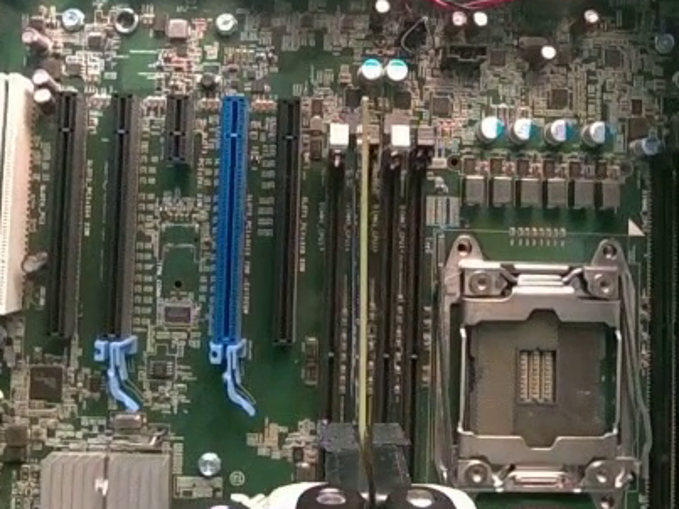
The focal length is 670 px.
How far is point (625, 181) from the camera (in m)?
0.257
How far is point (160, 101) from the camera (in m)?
0.253
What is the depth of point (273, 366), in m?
0.249
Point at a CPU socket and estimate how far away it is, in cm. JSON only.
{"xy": [536, 368], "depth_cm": 24.9}
